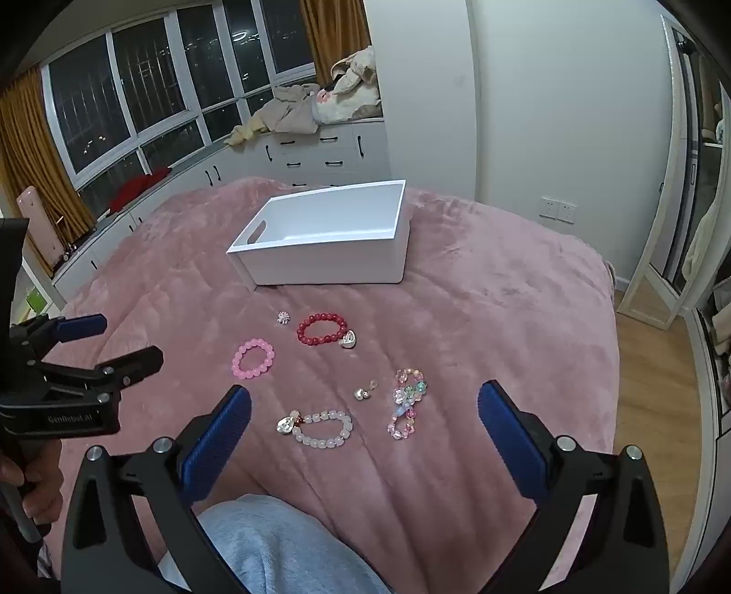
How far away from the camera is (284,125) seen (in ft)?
4.80

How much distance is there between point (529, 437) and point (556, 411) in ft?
0.81

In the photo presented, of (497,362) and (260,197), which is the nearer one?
(497,362)

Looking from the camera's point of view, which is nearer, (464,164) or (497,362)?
(497,362)

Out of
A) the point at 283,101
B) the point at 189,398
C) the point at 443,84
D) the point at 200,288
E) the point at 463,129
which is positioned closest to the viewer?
the point at 189,398

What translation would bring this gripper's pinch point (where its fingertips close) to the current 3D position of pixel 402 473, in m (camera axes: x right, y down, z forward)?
(0.037, 0.140, 0.122)

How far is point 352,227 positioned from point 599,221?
112.4cm

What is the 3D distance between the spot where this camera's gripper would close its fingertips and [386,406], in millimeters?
199

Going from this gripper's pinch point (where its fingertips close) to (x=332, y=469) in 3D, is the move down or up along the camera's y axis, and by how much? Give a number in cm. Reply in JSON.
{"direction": "down", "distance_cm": 14.6}

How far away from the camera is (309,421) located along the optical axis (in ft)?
1.03

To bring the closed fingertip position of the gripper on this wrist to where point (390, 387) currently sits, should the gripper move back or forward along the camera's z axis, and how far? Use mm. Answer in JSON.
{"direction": "forward", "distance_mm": 196}

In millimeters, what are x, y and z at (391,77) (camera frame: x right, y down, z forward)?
(100, -859, 809)

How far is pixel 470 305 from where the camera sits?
0.38 metres

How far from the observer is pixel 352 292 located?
17.40 inches

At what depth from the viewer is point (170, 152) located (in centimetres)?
179.3

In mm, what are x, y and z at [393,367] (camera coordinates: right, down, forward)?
(35, 80, 344)

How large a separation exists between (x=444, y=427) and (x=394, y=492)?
8.9cm

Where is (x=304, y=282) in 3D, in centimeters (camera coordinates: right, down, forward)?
(-10.6, -3.6, 47.6)

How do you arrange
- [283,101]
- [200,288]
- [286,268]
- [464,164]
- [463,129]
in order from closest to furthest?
[286,268] → [200,288] → [463,129] → [464,164] → [283,101]

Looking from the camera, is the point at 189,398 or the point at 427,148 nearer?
the point at 189,398

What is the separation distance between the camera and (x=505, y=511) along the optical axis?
189 mm

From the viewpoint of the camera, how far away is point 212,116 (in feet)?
6.54

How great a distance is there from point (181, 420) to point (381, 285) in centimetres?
38.0

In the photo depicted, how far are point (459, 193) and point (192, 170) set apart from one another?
1.76 metres

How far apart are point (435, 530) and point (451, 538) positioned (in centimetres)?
1.8

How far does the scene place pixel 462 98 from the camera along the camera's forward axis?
0.76 metres

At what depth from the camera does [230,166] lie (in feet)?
5.97
